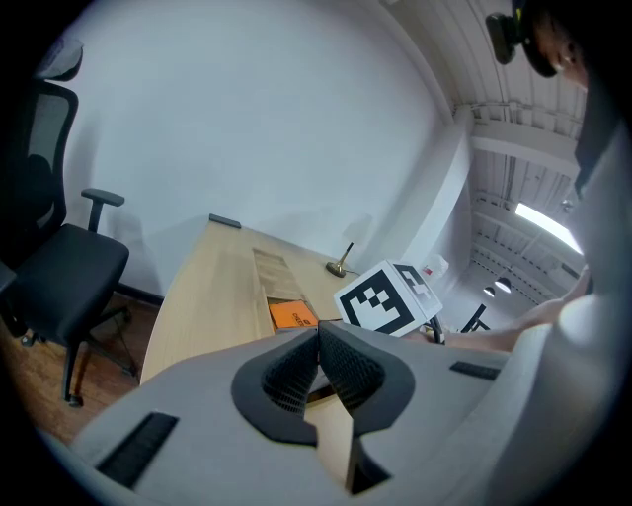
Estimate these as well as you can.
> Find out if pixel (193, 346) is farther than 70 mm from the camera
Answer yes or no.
yes
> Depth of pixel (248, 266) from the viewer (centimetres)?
46.2 cm
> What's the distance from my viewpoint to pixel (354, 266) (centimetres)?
129.6 cm
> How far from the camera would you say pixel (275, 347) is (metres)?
0.075 m
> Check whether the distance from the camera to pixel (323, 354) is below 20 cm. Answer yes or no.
yes
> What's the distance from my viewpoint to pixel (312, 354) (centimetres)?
9.4 cm
